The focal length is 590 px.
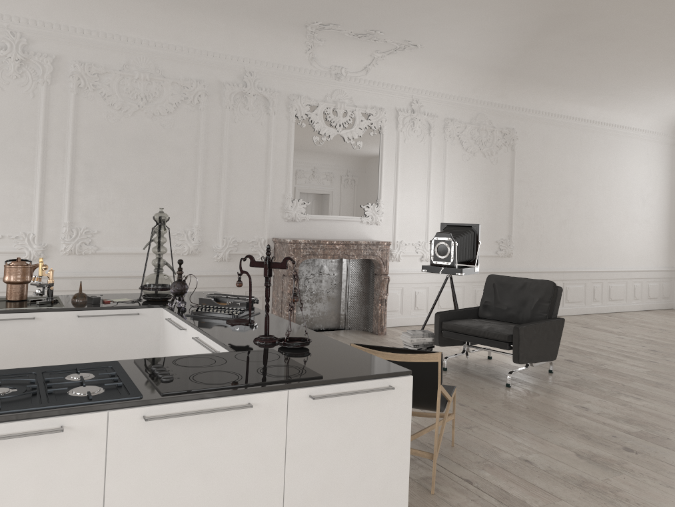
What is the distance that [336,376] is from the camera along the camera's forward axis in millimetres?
2387

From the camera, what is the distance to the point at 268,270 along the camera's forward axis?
2993 mm

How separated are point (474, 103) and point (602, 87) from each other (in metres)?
2.18

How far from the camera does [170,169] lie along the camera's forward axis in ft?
22.5

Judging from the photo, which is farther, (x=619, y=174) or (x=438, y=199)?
(x=619, y=174)

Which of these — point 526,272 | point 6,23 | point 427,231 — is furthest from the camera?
point 526,272

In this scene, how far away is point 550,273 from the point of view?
10077 mm

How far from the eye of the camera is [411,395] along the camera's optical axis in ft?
8.29

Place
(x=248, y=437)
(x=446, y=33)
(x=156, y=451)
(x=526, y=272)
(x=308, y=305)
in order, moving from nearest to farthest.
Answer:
(x=156, y=451) < (x=248, y=437) < (x=446, y=33) < (x=308, y=305) < (x=526, y=272)

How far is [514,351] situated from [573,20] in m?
3.69

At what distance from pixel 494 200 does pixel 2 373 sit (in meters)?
8.19

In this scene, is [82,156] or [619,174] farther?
[619,174]

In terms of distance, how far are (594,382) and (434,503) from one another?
3335mm

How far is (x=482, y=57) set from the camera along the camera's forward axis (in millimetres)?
7938

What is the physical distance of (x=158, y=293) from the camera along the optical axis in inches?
162

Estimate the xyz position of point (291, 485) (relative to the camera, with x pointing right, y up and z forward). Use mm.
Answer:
(-172, -862, 2277)

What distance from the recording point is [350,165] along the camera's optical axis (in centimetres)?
803

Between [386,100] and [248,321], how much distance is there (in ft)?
19.3

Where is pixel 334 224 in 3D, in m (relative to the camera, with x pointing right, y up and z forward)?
(-0.04, 0.40, 7.98)

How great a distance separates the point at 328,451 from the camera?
235 centimetres

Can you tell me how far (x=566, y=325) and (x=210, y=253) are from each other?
18.5 ft

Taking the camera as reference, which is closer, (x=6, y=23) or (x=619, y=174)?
(x=6, y=23)

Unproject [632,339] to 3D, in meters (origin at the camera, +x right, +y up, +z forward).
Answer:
(4.15, -1.20, 8.39)
